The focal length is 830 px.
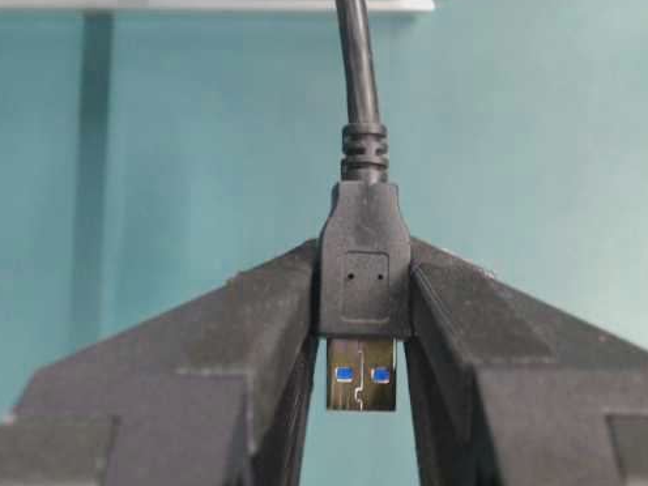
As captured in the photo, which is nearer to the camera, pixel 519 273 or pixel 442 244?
pixel 519 273

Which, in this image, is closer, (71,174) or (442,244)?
(71,174)

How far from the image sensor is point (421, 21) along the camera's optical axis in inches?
8.94

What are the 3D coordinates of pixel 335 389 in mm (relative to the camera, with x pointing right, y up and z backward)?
(2, -22, -126)

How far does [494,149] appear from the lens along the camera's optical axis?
0.233 m

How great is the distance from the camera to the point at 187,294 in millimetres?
216

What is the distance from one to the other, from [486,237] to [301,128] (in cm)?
6.0

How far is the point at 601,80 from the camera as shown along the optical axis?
0.240 m

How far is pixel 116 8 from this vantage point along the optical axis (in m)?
0.201

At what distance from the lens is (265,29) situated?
218mm

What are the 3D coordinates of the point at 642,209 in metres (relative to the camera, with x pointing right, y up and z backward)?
(0.094, 0.010, -0.244)

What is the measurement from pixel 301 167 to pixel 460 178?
45 millimetres

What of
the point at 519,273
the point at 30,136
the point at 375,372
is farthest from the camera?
the point at 30,136

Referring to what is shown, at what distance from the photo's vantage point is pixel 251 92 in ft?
0.714

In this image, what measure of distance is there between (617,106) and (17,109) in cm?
16.5

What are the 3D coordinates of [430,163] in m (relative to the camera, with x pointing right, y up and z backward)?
(0.029, 0.022, -0.229)

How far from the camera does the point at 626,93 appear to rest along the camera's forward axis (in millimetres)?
241

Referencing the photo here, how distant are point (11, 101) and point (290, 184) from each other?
0.073m

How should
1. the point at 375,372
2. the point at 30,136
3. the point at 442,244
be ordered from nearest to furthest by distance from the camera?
the point at 375,372
the point at 30,136
the point at 442,244

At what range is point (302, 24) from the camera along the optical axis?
22.0cm

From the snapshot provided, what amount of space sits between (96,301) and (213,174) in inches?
3.55
